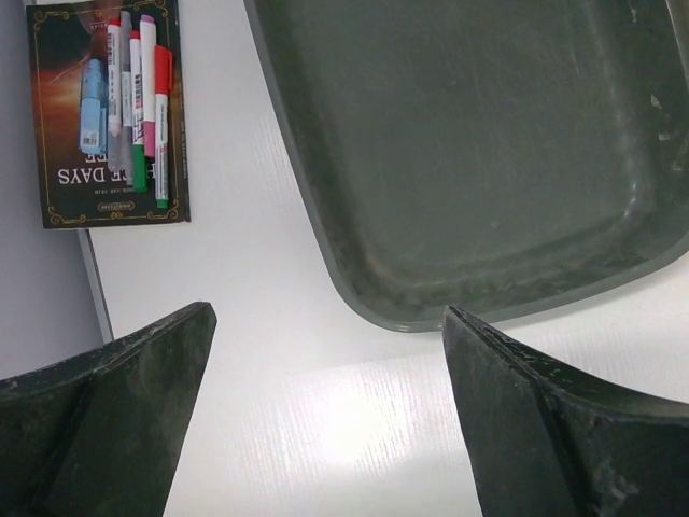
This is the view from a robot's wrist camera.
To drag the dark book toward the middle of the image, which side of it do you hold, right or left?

right

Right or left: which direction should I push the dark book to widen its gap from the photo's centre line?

left

